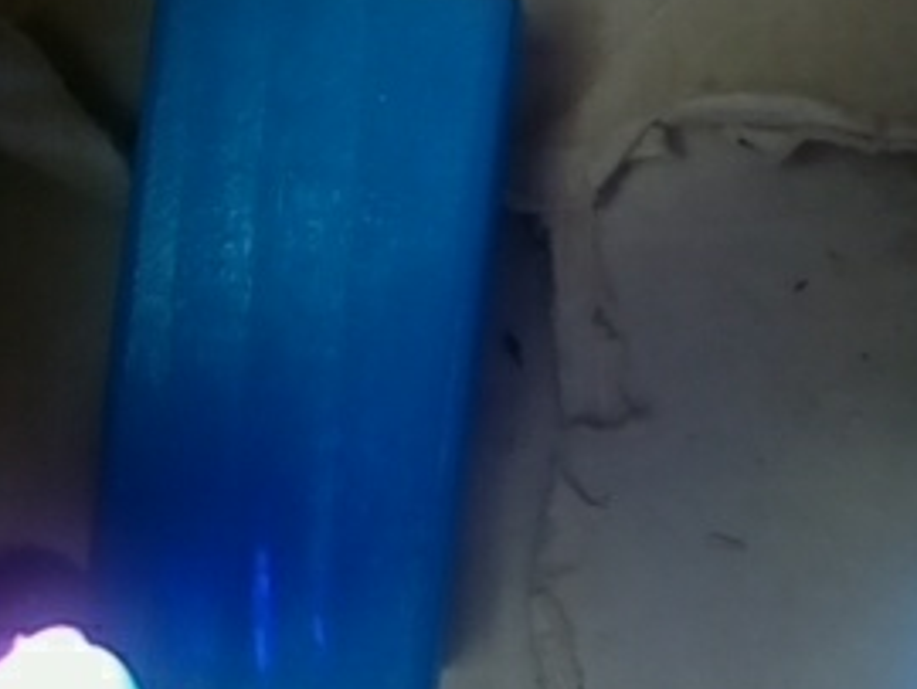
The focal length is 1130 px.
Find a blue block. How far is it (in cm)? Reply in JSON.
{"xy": [327, 113], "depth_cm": 9.6}
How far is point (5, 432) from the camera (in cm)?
10.9
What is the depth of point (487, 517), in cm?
11.0
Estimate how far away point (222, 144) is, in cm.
9.6
